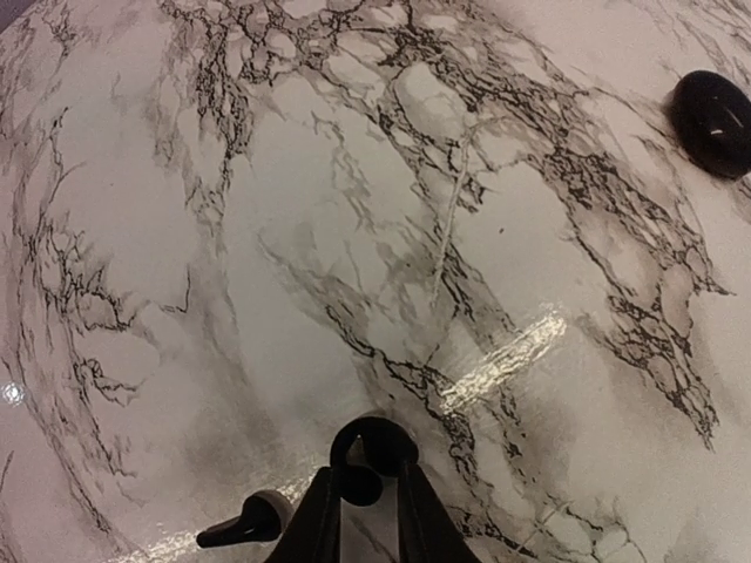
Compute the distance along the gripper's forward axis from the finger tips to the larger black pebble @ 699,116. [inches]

The larger black pebble @ 699,116 lies ahead of the gripper tips, along the gripper axis, by 2.7 inches.

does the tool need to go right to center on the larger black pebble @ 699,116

Yes.

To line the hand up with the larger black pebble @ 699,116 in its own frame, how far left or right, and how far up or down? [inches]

The sideways and vertical offset from the gripper's axis to the larger black pebble @ 699,116 is 5.2 inches right and 3.8 inches up.

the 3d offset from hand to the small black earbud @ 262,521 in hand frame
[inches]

To land the fingertips on the small black earbud @ 262,521, translate the gripper 1.3 inches left, 0.9 inches down and 0.0 inches back.

